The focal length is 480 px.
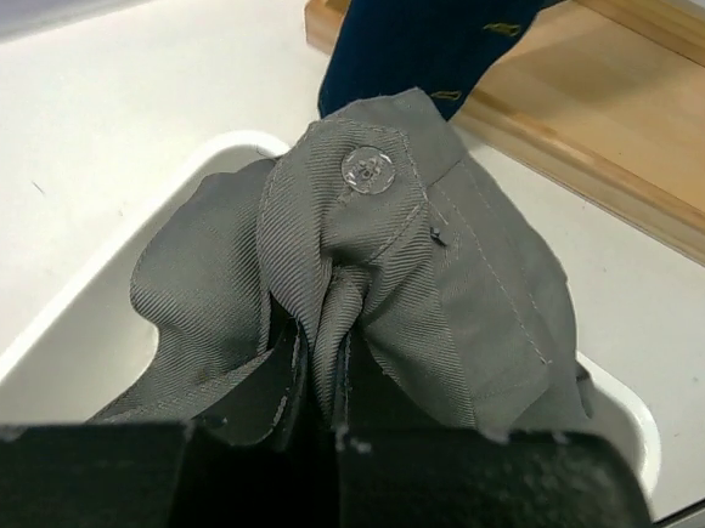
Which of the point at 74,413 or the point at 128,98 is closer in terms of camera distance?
the point at 74,413

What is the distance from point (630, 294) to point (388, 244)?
0.437 m

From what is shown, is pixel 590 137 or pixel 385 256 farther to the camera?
pixel 590 137

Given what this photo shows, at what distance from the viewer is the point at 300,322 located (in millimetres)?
122

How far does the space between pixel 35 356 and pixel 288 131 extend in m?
0.325

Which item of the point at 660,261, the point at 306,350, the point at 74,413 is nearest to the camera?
the point at 306,350

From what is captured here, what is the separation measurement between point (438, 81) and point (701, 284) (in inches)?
13.77

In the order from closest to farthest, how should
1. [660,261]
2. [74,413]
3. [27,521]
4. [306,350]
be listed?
[27,521], [306,350], [74,413], [660,261]

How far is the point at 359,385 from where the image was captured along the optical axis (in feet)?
0.299

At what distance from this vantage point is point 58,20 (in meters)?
0.539

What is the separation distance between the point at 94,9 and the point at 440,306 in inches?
23.64

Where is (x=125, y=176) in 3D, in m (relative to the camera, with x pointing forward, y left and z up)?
(0.486, 0.231, 0.089)

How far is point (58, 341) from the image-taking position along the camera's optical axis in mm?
287

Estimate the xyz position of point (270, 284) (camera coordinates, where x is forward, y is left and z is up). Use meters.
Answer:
(0.124, 0.021, -0.005)

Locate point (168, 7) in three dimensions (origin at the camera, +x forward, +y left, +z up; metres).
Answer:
(0.548, 0.211, 0.294)

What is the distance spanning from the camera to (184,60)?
0.528 m

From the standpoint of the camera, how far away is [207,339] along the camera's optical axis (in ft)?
0.421

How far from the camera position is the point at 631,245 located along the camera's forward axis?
489mm

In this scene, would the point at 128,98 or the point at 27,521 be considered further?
the point at 128,98

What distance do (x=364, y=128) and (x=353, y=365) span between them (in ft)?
0.221

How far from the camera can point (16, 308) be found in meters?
0.442

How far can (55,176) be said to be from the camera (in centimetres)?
48.3

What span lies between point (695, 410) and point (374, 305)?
46.2cm
